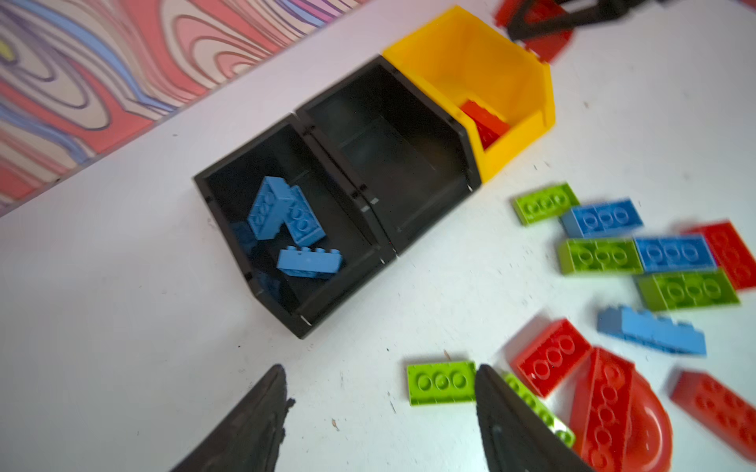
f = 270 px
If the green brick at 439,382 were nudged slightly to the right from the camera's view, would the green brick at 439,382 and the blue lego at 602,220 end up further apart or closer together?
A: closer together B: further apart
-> A
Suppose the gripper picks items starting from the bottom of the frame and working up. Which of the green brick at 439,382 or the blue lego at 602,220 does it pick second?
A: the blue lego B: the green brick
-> A
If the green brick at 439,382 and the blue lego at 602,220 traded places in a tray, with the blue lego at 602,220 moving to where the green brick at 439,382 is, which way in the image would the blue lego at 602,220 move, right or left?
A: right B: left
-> B
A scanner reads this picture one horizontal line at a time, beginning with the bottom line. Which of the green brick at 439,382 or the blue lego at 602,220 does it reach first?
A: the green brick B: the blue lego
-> A
